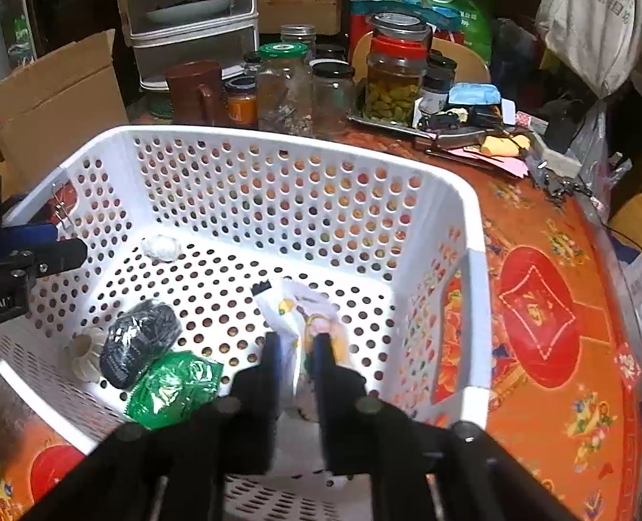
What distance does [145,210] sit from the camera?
288mm

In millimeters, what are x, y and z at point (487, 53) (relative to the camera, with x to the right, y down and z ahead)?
(504, -603, 712)

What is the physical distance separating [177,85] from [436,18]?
0.727 metres

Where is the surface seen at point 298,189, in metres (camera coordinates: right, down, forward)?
(-0.016, -0.053, 0.235)

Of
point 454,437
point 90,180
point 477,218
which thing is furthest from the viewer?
point 90,180

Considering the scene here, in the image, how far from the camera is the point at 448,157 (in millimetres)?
432

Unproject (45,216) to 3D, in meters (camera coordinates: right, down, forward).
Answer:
(-0.215, -0.035, 0.183)

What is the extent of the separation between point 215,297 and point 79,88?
1.286ft

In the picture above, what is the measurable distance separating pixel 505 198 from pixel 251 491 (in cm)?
43.5

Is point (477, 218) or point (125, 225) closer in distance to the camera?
point (477, 218)

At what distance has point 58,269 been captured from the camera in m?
0.136

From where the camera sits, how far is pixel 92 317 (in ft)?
0.763

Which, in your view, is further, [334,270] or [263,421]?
[334,270]

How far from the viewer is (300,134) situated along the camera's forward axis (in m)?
0.409

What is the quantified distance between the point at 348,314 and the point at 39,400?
0.710 feet

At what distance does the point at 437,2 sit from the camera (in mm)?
619

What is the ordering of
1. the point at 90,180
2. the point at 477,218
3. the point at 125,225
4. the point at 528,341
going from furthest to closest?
the point at 125,225 → the point at 528,341 → the point at 90,180 → the point at 477,218

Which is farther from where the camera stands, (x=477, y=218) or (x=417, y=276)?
(x=417, y=276)

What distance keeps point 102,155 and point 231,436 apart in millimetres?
267

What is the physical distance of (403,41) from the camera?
0.380 meters

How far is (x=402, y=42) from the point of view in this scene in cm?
37.8

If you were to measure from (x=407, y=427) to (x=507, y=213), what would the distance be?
1.257 feet

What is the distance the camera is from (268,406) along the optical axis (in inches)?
3.24
